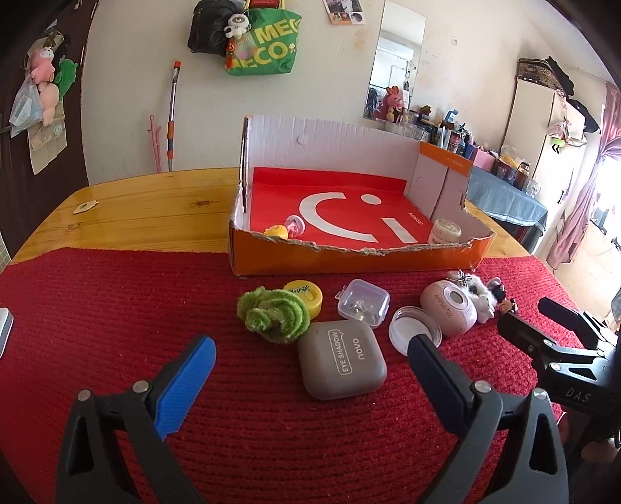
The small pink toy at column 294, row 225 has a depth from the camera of 22.6cm.
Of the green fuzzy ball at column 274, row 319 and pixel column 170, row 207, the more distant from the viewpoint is pixel column 170, row 207.
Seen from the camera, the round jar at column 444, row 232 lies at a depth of 23.4cm.
